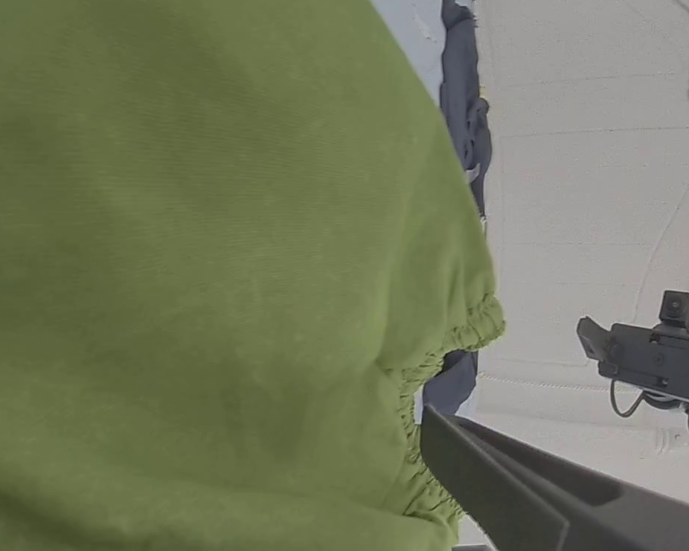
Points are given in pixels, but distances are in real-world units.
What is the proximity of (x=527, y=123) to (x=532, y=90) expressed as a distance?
8.8cm

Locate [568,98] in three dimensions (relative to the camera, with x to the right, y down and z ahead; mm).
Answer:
(537, -384, 806)

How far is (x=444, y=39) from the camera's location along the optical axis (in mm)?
495

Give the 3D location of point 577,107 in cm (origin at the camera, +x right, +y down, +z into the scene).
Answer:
(54.9, -35.9, 79.8)

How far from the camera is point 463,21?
0.50 meters

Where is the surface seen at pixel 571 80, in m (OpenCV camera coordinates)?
(0.553, -0.427, 0.801)

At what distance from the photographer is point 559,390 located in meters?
0.78

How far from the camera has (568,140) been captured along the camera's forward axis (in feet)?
2.64

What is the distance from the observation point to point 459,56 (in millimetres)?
516

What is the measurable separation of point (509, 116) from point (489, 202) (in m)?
0.22

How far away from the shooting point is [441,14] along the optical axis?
1.605 feet

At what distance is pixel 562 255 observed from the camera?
80.1cm

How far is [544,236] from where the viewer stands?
82.2 centimetres

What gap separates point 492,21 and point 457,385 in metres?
0.94

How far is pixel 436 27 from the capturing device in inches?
17.71

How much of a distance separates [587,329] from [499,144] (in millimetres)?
690

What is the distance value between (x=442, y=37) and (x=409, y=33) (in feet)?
0.61
